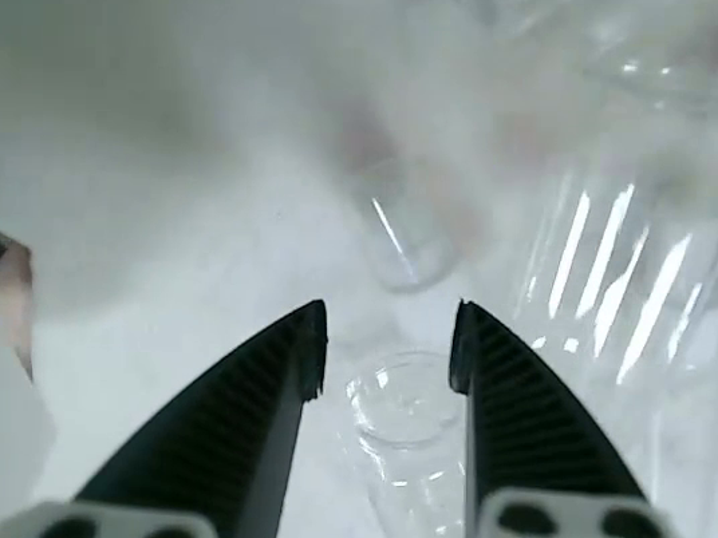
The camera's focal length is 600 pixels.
* **estimated depth of the point at (592, 321):** 18.4 cm
* **camera-nearest of the point at (339, 449) and the point at (205, 387):** The point at (205, 387)
* **depth at the point at (500, 115):** 15.2 cm
* **the point at (462, 111) depth:** 15.1 cm
* **the point at (529, 134) z distance from camera:** 15.5 cm
* **camera range to the point at (489, 106):** 15.1 cm
